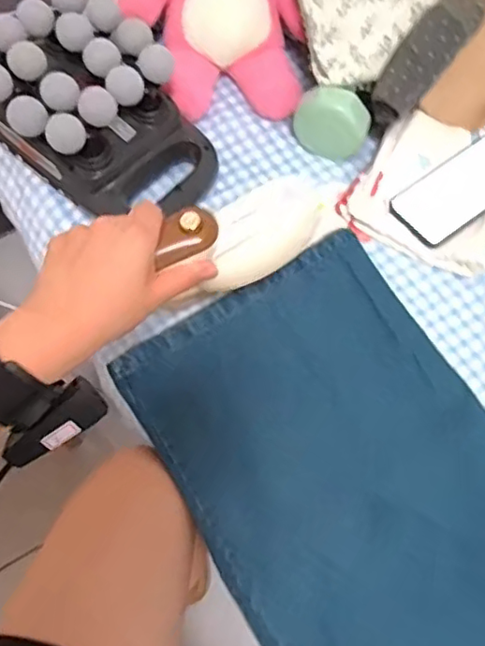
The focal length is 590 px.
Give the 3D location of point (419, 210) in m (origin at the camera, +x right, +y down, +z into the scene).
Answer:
(0.200, -0.124, 0.661)

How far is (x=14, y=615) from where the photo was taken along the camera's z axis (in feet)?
1.619

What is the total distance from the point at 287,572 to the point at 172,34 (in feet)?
1.948

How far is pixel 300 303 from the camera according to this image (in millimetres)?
604

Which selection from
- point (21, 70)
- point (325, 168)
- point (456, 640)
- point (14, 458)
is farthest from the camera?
point (325, 168)

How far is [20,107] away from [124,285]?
0.284 m

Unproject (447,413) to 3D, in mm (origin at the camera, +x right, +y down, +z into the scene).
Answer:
(196, 88, 545)

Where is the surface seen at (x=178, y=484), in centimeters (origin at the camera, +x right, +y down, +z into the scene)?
(-5.8, 15.3, 55.0)

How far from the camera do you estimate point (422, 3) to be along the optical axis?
0.664 metres

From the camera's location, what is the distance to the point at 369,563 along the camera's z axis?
0.511 metres

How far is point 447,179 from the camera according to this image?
0.675 m

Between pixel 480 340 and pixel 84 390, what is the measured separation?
414 mm

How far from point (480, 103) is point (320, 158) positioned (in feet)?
0.648

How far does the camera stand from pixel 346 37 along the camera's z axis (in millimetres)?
660

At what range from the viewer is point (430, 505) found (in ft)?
1.690

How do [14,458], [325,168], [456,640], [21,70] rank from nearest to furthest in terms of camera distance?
[14,458] → [456,640] → [21,70] → [325,168]

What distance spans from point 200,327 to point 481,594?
1.202 ft

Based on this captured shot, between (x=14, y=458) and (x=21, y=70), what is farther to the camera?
(x=21, y=70)

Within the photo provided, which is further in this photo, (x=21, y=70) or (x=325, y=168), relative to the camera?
(x=325, y=168)

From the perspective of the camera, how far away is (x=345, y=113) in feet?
2.184

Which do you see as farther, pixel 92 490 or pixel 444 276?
pixel 444 276

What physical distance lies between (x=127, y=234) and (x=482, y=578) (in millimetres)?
416

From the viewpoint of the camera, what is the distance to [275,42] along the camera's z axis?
2.357 feet
